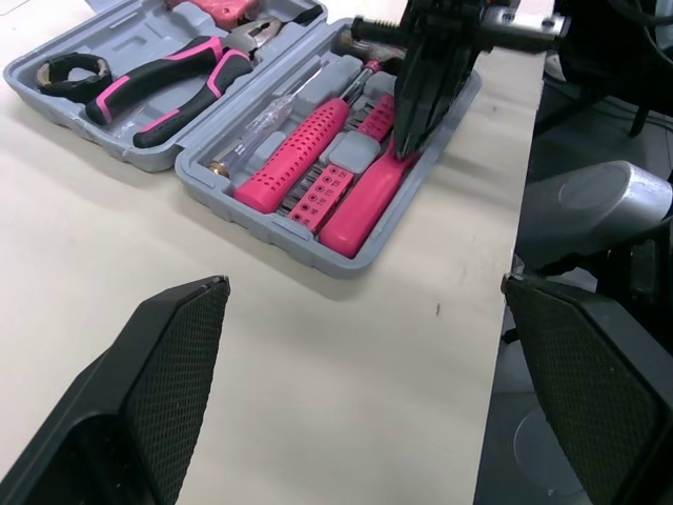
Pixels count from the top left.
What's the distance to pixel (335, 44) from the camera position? about 30.0 centimetres
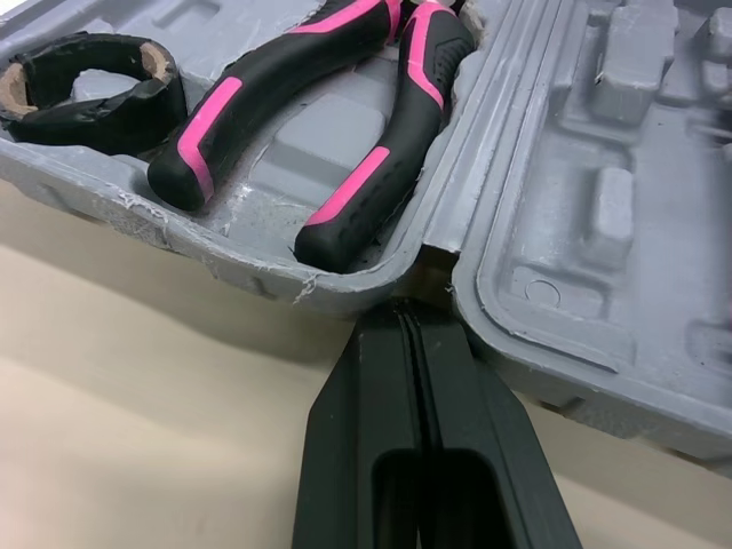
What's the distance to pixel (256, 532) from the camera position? about 7.6 centimetres
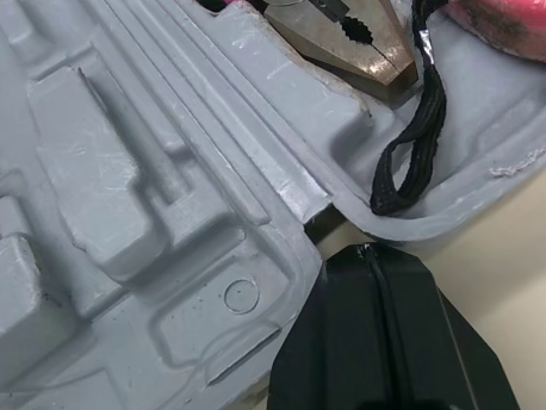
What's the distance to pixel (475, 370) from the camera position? about 6.1 centimetres
